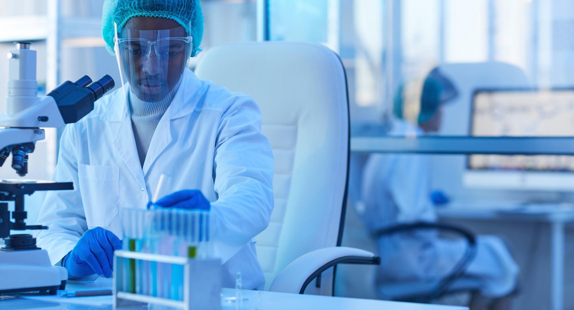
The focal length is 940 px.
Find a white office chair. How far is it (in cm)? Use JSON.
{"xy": [296, 153], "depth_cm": 244.0}
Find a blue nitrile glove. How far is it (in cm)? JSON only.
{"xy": [92, 253], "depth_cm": 194.5}
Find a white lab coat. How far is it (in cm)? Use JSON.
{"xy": [179, 151], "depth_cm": 226.1}
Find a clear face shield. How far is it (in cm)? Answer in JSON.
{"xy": [152, 61], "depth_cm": 207.8}
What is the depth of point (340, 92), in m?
2.424
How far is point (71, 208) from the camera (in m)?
2.330
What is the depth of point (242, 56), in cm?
257.7
